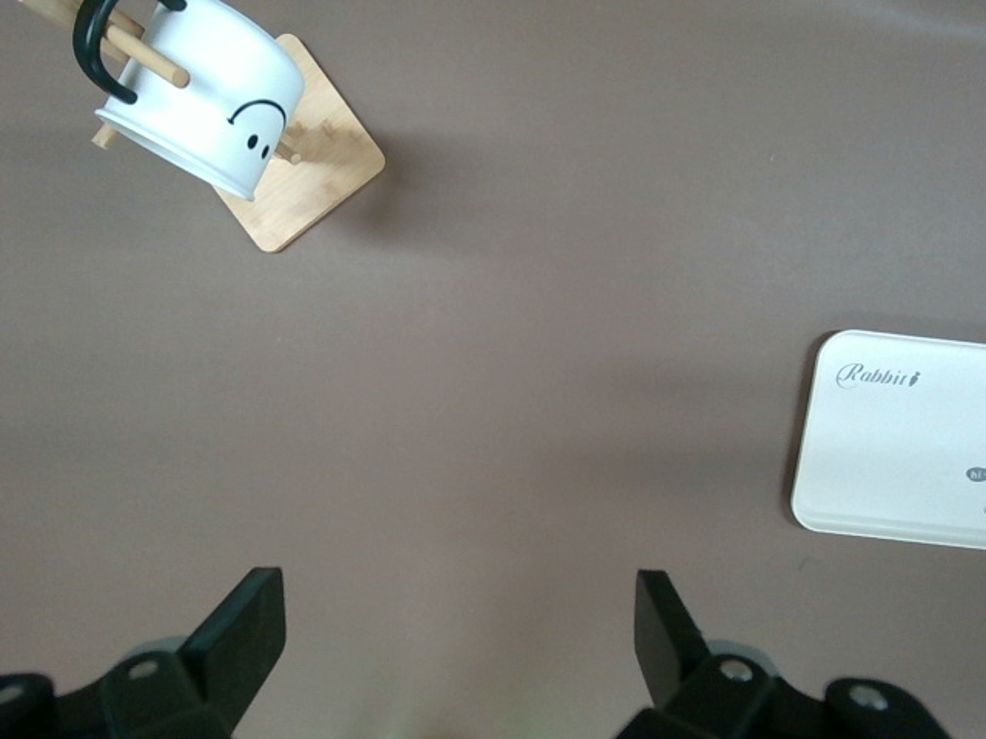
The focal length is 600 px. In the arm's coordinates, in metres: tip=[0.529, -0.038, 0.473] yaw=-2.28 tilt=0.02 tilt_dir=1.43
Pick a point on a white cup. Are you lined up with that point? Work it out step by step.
White cup: pixel (217, 127)
Where the gripper would land: (497, 389)
Gap right in the image ≈ -0.151 m
Gap up in the image ≈ 0.188 m
Image right, in the arm's axes = (cos(yaw), sin(yaw)) = (cos(-2.28), sin(-2.28)) = (-0.651, -0.759)
Image up, in the arm's axes = (-sin(yaw), cos(yaw)) = (0.759, -0.651)
Move = gap right × image right + gap up × image up = -0.151 × (-0.651, -0.759) + 0.188 × (0.759, -0.651) = (0.241, -0.008) m
Goal = tip + move = (0.529, -0.038) + (0.241, -0.008) = (0.770, -0.046) m
Distance to move = √(0.241² + (-0.008)²) = 0.241 m
Lined up (within 0.02 m)? 0.241 ≥ 0.02, so no
